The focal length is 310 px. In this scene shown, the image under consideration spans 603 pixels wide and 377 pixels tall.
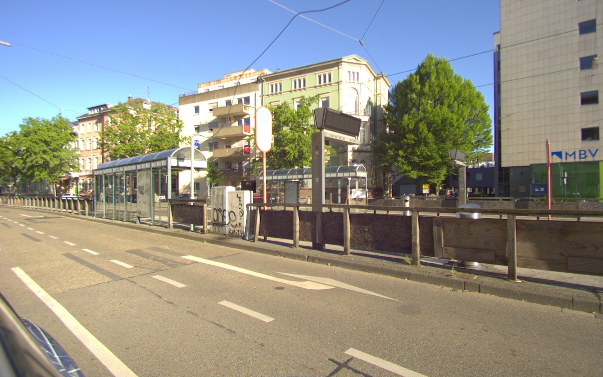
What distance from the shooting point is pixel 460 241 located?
5068mm

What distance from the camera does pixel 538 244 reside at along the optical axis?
4.45m

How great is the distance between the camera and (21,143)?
5067 centimetres

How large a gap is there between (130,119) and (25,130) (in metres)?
24.8

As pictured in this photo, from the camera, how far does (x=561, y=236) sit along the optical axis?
427cm

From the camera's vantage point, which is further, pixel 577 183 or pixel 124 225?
pixel 577 183

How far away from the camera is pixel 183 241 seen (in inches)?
362

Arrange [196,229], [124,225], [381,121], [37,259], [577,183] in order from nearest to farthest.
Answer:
[37,259] < [196,229] < [124,225] < [577,183] < [381,121]

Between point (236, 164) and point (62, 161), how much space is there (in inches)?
1304

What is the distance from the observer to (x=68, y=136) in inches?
2191

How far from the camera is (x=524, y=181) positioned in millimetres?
32760

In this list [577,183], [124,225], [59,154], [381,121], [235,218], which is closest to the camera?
[235,218]

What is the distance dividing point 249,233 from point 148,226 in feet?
20.0

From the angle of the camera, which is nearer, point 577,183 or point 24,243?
point 24,243

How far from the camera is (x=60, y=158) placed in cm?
5518

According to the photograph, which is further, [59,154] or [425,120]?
[59,154]

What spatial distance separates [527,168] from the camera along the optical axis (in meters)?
32.6

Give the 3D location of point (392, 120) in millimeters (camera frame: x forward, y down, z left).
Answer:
(32678, -6770, -10012)

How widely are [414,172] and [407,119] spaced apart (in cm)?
505

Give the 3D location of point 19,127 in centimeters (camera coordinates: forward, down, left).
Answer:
(5363, -993, 4756)

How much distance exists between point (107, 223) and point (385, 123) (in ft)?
108

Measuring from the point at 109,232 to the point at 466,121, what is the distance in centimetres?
3315

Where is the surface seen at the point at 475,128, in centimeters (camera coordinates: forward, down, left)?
(2991, -542, -1711)
